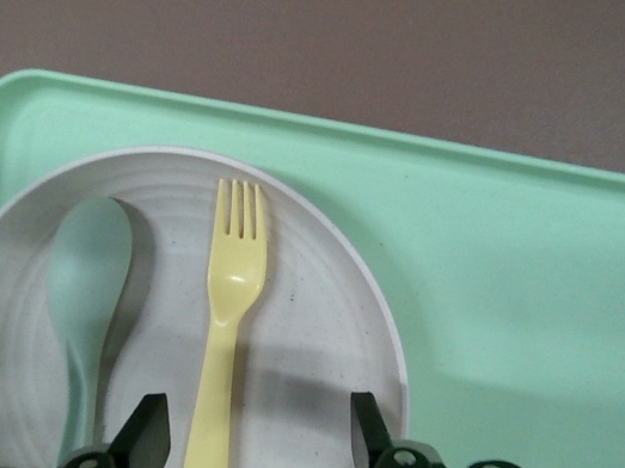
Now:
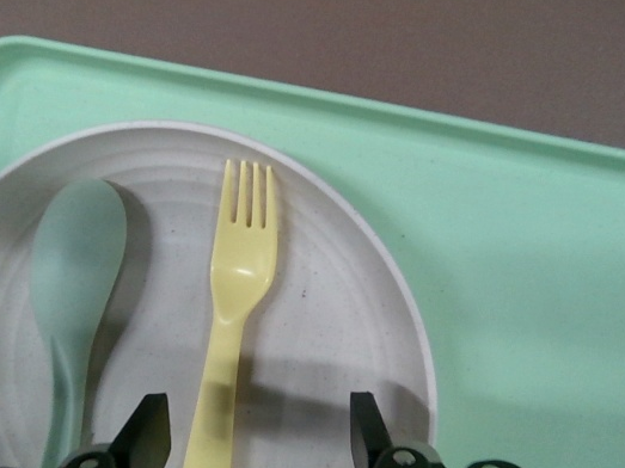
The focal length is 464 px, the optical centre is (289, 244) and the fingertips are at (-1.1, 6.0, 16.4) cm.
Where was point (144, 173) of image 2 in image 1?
[147, 191]
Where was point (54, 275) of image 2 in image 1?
[68, 284]
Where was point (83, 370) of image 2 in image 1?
[95, 369]
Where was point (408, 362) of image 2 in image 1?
[384, 359]
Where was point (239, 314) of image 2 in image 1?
[233, 317]
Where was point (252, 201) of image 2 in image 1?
[244, 215]
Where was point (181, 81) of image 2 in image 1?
[179, 108]
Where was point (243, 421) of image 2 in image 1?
[239, 413]
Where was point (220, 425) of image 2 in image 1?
[218, 417]
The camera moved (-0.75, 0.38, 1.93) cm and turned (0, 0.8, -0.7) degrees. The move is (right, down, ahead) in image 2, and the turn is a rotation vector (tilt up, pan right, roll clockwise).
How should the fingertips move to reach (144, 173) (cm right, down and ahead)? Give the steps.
In image 1: (147, 191)
Lens distortion: small
With the camera's turn undone = (147, 191) rotated by (0, -0.8, 0.7) degrees = (141, 189)
Shift in y = 189 - 173 = 16 px
Pixels from centre = 189 - 244 = -55 px
Depth = (focal length · move down - pixels from centre · move ahead) / shift = (464 · 0.38 - (-55) · 1.93) / 16 = (176.32 - (-106.15)) / 16 = 282.47 / 16 = 17.7 cm
Right of the camera = (x - centre x) · depth / focal length = (144 - 289) · 17.7 / 464 = -5.5 cm
Down from the camera = (y - centre y) · depth / focal length = (173 - 244) · 17.7 / 464 = -2.7 cm
Offset = (right, down, depth) - fingertips = (-5.5, -2.7, 17.7) - (-1.1, 6.0, 16.4) = (-4.4, -8.7, 1.3) cm
Between the fingers? no
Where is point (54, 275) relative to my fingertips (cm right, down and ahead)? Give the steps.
In image 1: (68, 284)
Lens distortion: small
With the camera's turn undone = (68, 284) rotated by (0, -0.8, 0.7) degrees = (60, 282)
Shift in y = 282 - 275 = 7 px, too small to triangulate
Estimated depth ≈ 17.0 cm
Right of the camera = (x - centre x) · depth / focal length = (54 - 289) · 17.0 / 464 = -8.6 cm
Down from the camera = (y - centre y) · depth / focal length = (275 - 244) · 17.0 / 464 = 1.1 cm
Offset = (right, down, depth) - fingertips = (-8.6, 1.1, 17.0) - (-1.1, 6.0, 16.4) = (-7.5, -4.9, 0.6) cm
Between the fingers? no
